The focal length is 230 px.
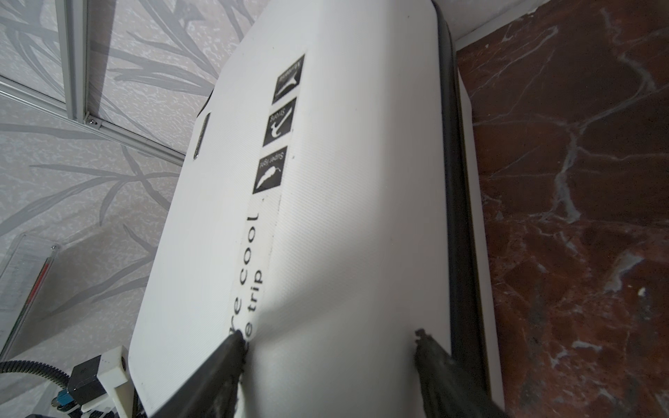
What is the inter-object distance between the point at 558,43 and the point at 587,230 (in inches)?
7.05

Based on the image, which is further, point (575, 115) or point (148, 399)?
point (575, 115)

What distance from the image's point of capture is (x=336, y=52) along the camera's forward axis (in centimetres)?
11.4

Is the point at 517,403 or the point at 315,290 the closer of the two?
the point at 315,290

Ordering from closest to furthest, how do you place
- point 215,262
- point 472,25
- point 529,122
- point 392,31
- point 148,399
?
point 392,31 → point 215,262 → point 148,399 → point 529,122 → point 472,25

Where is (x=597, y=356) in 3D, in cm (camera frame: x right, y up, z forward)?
(19.2, -9.6, 16.6)

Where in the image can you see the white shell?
(344, 217)

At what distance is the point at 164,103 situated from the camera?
564 mm

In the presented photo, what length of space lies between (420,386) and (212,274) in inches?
4.73

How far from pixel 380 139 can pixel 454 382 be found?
82 millimetres

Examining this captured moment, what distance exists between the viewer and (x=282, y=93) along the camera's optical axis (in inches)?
5.25

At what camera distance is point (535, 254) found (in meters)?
0.204

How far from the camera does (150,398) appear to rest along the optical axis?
0.173 m

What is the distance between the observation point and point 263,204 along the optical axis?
0.116 metres

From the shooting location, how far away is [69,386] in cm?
24.4

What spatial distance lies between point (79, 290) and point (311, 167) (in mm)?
838

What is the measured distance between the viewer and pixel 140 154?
72.9 centimetres

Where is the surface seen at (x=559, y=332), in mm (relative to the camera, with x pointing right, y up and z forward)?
(181, -88, 182)
